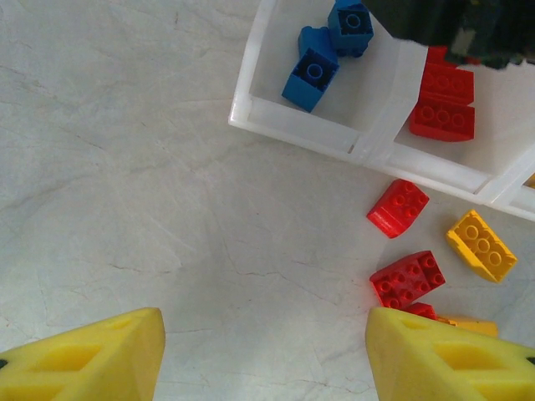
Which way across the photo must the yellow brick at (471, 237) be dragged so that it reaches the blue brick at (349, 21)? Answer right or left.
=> left
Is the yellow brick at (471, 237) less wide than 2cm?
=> nope
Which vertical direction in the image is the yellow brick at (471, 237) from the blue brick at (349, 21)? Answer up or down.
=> down
